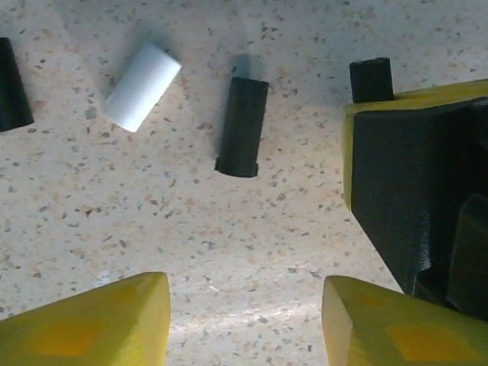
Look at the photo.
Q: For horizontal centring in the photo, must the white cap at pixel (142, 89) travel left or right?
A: Right.
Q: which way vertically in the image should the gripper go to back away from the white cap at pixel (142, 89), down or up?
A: Down.
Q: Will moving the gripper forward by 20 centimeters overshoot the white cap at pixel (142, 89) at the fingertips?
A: Yes.
